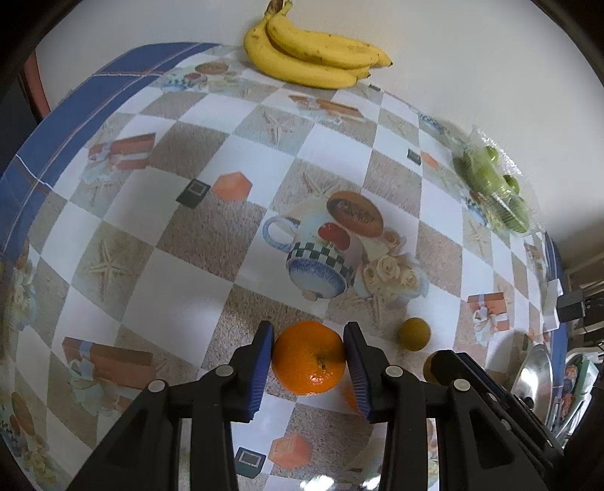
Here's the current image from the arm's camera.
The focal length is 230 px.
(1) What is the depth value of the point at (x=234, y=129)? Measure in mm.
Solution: 189mm
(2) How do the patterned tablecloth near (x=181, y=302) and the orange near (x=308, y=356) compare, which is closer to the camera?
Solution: the orange
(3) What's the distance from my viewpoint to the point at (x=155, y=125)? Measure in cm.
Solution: 17.2cm
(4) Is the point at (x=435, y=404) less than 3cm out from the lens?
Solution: nope
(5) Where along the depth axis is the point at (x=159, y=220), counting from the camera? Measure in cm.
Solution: 15.0cm
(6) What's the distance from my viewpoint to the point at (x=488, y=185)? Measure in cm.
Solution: 23.8cm
